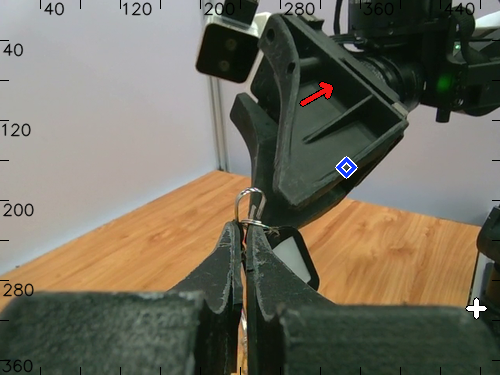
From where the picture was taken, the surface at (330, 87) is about 18.7 centimeters away.
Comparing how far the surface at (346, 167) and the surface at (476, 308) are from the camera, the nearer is the surface at (346, 167).
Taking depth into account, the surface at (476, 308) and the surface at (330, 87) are 46.5 centimeters apart.
